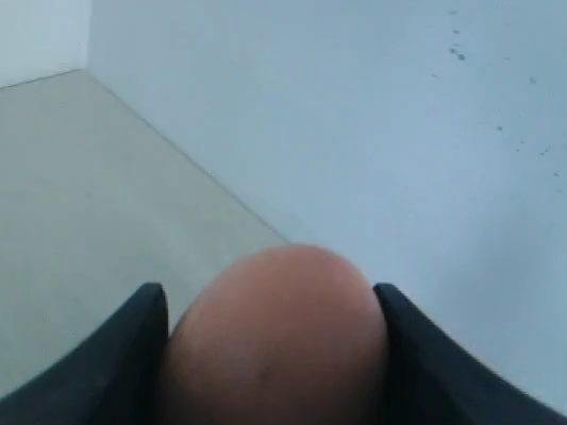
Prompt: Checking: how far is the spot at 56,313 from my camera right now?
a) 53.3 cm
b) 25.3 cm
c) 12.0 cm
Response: a)

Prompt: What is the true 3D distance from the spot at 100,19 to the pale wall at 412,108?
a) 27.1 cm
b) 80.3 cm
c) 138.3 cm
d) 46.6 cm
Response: d)

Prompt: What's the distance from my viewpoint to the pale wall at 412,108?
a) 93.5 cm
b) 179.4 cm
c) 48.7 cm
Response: c)

